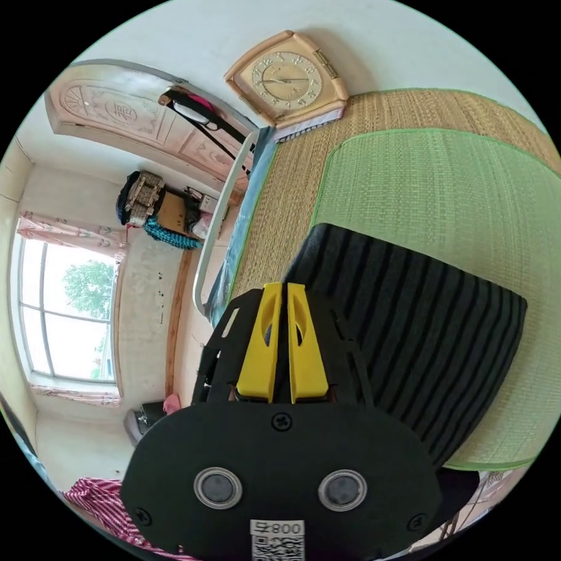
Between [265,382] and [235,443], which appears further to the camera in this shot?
[265,382]

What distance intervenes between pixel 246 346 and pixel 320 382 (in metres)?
0.036

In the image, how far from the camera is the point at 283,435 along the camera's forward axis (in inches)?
1.50

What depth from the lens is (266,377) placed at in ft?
0.202

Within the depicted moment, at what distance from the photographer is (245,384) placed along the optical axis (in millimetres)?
59

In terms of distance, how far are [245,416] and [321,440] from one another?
24mm

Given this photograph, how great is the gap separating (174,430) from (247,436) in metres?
0.024

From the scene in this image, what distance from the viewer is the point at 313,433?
38mm

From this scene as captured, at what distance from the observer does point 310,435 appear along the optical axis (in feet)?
0.125

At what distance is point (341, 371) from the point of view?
0.063 meters

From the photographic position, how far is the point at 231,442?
35mm

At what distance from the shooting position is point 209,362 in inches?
2.60

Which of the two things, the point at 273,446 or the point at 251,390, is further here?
the point at 251,390

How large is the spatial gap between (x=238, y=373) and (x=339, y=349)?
0.151 feet

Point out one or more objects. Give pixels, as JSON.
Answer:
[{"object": "pants", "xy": [416, 333]}, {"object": "mat", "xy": [440, 192]}]

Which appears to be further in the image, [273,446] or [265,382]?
[265,382]

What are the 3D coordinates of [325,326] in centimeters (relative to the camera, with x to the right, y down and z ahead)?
(2.3, 2.3, 8.4)

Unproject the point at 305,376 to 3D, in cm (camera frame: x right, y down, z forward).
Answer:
(1.0, 3.8, 6.2)
